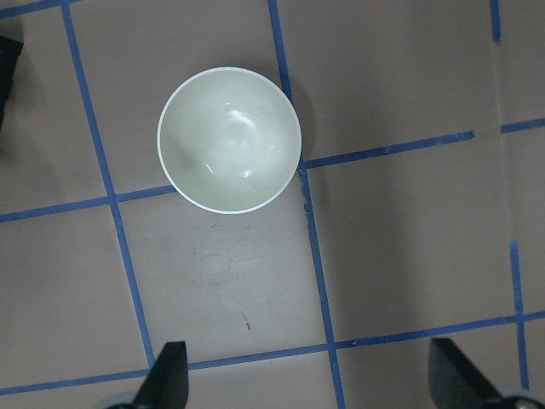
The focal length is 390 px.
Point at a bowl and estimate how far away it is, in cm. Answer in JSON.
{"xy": [230, 131], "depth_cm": 47.1}
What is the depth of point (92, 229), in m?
0.501
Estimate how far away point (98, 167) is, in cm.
48.8
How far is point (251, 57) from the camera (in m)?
0.461
